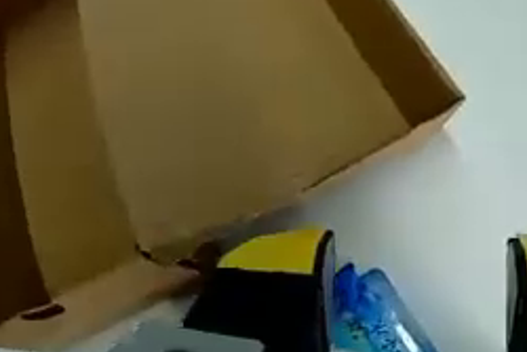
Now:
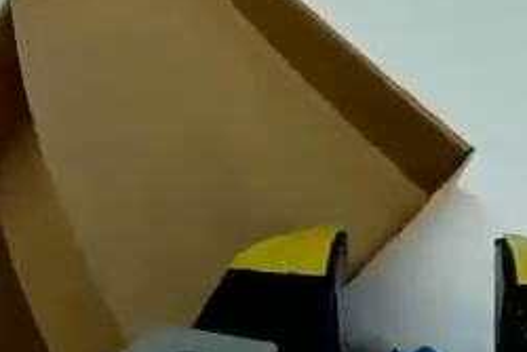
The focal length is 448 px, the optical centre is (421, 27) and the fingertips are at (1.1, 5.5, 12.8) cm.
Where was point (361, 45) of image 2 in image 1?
out of view
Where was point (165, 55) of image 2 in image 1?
out of view
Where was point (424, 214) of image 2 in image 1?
[403, 143]
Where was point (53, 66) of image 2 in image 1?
out of view
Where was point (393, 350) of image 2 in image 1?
[349, 263]
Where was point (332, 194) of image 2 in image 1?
[329, 117]
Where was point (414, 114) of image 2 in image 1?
[421, 59]
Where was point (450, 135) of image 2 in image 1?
[447, 83]
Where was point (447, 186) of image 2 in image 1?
[432, 124]
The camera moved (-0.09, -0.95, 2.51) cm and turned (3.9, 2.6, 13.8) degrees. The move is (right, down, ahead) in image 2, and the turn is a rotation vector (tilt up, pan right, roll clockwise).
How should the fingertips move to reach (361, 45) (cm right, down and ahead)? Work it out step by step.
In image 1: out of view, so can't triangulate
Depth ≈ 27.6 cm
Right of the camera = (x − centre x) × depth / focal length = (361 − 421) × 27.6 / 448 = -3.7 cm
Down from the camera = (y − centre y) × depth / focal length = (45 − 27) × 27.6 / 448 = 1.1 cm
Offset = (right, down, depth) − fingertips = (-3.7, 1.1, 27.6) − (1.1, 5.5, 12.8) = (-4.8, -4.4, 14.8) cm
Between the fingers? no
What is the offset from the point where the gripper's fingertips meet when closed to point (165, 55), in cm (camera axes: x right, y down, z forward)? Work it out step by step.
In image 1: out of view, so can't triangulate
Depth ≈ 23.1 cm
Right of the camera ≈ -15.0 cm
Down from the camera ≈ 1.7 cm
Offset = (right, down, depth) − fingertips = (-15.0, 1.7, 23.1) − (1.1, 5.5, 12.8) = (-16.1, -3.8, 10.3) cm
Between the fingers? no
